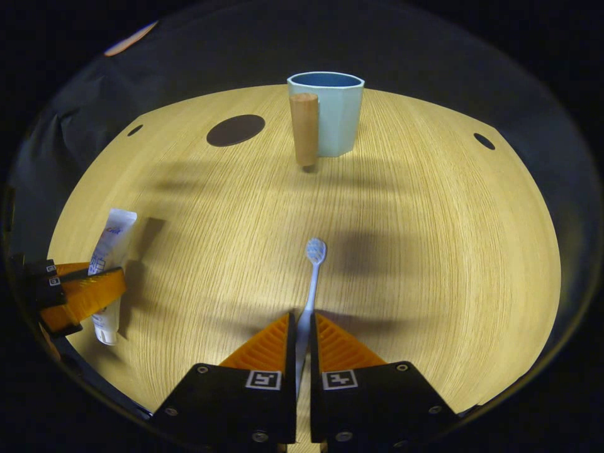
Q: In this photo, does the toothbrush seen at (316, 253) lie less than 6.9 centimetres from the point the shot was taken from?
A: no
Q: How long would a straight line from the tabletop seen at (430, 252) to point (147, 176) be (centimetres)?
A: around 37.8 centimetres
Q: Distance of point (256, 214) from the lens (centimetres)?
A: around 18.4 centimetres
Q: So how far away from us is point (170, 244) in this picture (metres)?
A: around 0.174 metres
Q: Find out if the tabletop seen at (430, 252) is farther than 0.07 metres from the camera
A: yes
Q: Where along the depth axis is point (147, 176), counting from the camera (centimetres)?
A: around 23.1 centimetres
